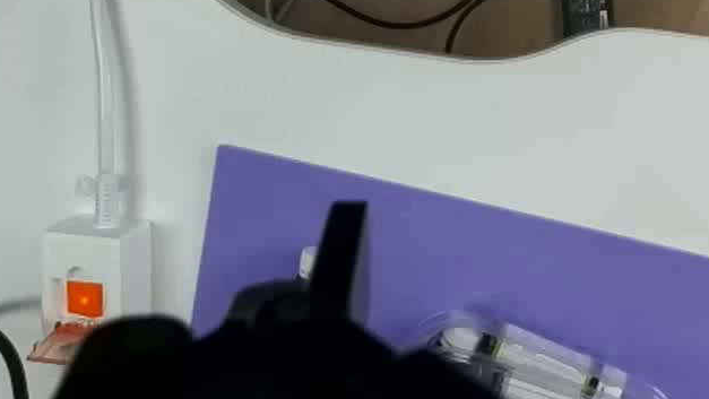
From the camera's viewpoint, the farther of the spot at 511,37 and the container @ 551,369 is the spot at 511,37.
